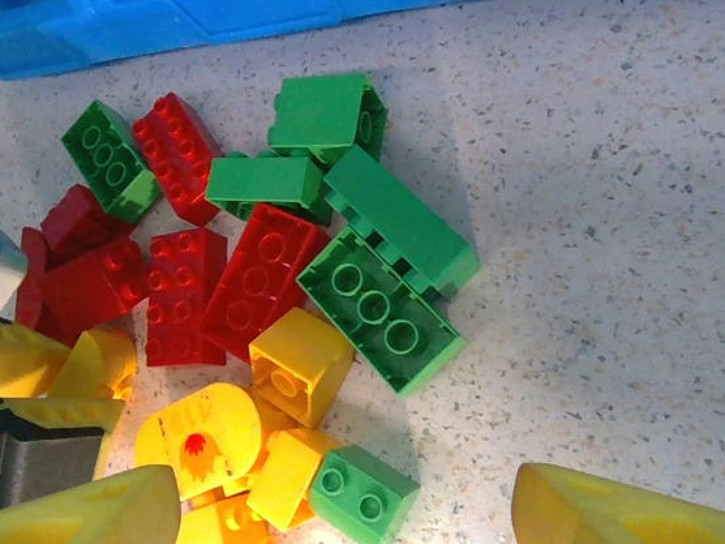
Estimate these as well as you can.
In a mirror-image copy of the picture, is the studded green brick near 406,341 farther right than the green sloped brick near 287,184?
Answer:
no
If someone pokes the right side of the green sloped brick near 287,184 from the camera's perspective, does it slide closer or farther with respect to the small green lego near 411,238?
Answer:
farther
